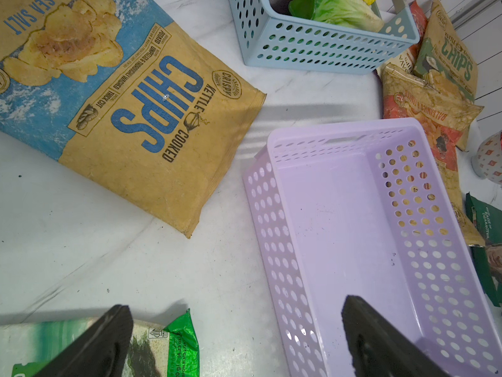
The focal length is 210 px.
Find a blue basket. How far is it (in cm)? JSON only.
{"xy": [282, 41], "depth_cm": 27.1}
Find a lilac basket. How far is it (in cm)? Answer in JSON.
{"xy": [356, 226], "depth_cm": 30.4}
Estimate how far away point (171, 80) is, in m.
0.24
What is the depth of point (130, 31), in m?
0.24
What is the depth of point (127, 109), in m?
0.21
